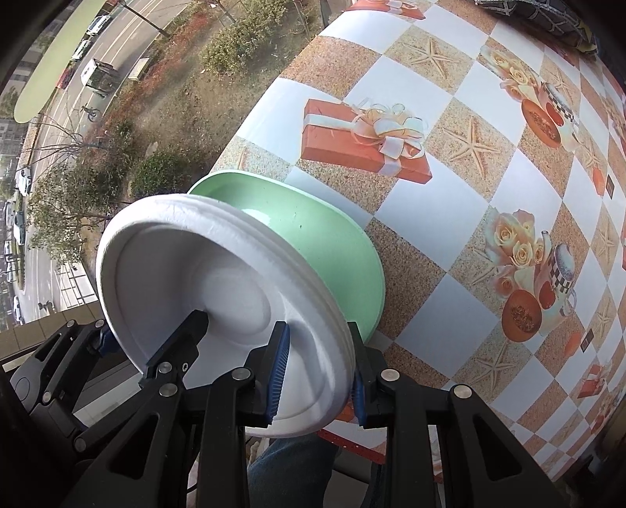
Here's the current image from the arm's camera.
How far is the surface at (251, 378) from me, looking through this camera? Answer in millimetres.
72 millimetres, roughly.
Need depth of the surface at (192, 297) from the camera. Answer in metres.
I'd say 0.136 metres.
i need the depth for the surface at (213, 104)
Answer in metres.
Roughly 0.870 metres.
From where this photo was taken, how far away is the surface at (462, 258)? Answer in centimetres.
Approximately 15.4 centimetres.
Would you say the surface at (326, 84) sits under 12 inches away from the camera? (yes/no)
Yes.
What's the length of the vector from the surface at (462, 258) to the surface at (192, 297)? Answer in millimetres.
That's roughly 187 millimetres.
